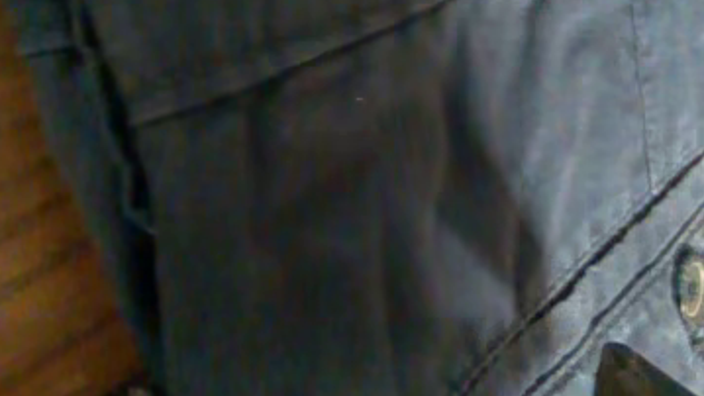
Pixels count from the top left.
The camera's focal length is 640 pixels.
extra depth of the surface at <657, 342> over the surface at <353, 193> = 0.028 m
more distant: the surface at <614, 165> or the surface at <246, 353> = the surface at <614, 165>
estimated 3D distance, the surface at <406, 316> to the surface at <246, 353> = 0.025 m
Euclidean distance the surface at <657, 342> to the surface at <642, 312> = 0.008 m
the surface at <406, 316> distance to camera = 0.100 m
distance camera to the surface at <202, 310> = 0.089 m
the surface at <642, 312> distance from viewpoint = 0.121 m
